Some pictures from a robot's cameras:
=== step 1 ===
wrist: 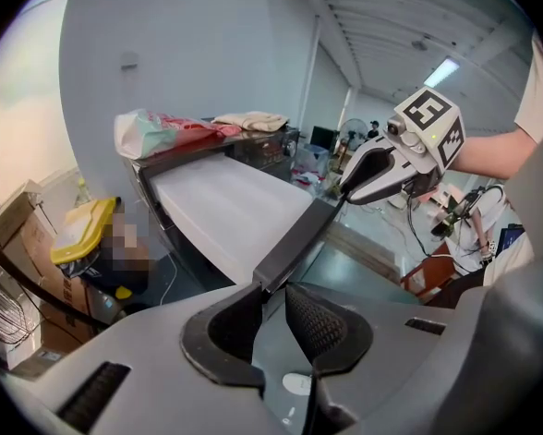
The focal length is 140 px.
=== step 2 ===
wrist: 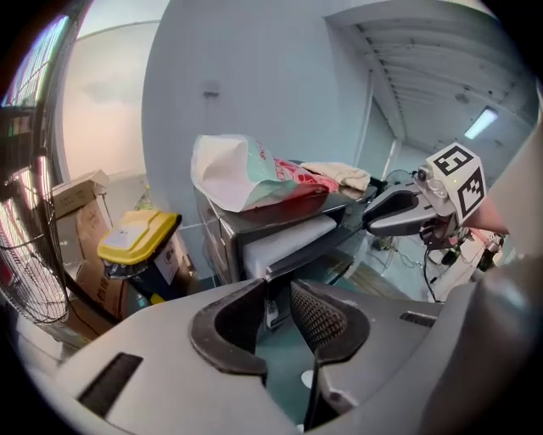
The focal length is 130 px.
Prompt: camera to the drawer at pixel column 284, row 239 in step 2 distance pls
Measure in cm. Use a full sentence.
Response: The distance between the lens and the drawer at pixel column 284, row 239 in step 2 is 14.4 cm.

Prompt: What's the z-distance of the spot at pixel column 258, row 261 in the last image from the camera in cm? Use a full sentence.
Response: The spot at pixel column 258, row 261 in the last image is at a depth of 12.6 cm.

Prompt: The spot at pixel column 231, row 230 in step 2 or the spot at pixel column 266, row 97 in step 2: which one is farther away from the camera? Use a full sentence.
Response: Seen from the camera, of the spot at pixel column 231, row 230 in step 2 and the spot at pixel column 266, row 97 in step 2 the further one is the spot at pixel column 266, row 97 in step 2.

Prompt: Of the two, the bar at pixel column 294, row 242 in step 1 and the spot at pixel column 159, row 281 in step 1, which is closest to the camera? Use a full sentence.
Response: In the comparison between the bar at pixel column 294, row 242 in step 1 and the spot at pixel column 159, row 281 in step 1, the closer to the camera is the bar at pixel column 294, row 242 in step 1.

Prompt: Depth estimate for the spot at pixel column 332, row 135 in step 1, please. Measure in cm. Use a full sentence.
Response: The estimated depth of the spot at pixel column 332, row 135 in step 1 from the camera is 213.7 cm.

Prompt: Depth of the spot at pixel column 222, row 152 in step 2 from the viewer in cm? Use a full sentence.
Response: The picture puts the spot at pixel column 222, row 152 in step 2 at a depth of 13.1 cm.

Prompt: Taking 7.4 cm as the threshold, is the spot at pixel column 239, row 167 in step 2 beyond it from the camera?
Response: Yes

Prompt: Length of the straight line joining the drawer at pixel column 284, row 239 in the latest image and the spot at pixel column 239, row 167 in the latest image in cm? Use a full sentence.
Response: The estimated distance from the spot at pixel column 239, row 167 in the latest image to the drawer at pixel column 284, row 239 in the latest image is 9.1 cm.

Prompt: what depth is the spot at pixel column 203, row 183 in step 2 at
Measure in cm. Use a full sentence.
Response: The distance between the lens and the spot at pixel column 203, row 183 in step 2 is 16.2 cm.

